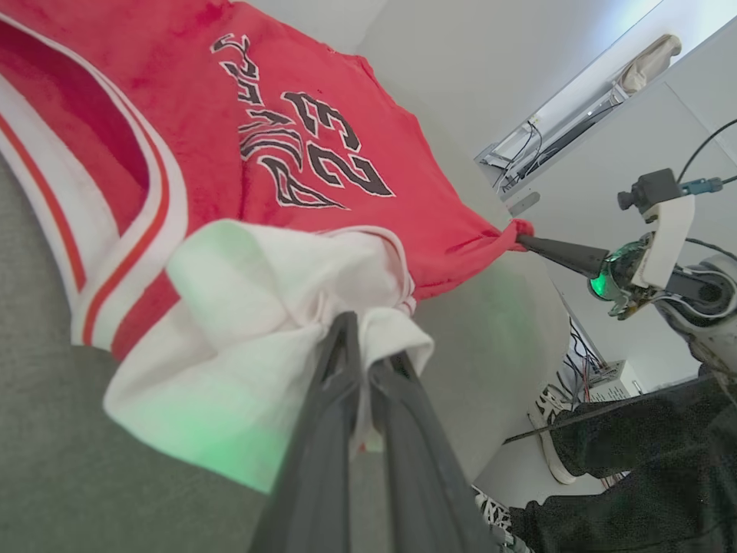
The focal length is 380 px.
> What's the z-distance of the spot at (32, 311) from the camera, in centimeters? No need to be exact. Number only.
13
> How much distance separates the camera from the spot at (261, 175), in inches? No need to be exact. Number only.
8
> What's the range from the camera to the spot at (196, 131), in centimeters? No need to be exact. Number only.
20
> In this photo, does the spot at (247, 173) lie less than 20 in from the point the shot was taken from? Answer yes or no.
Yes
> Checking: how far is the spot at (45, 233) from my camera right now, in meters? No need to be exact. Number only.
0.14
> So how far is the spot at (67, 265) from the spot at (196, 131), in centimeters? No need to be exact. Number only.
10
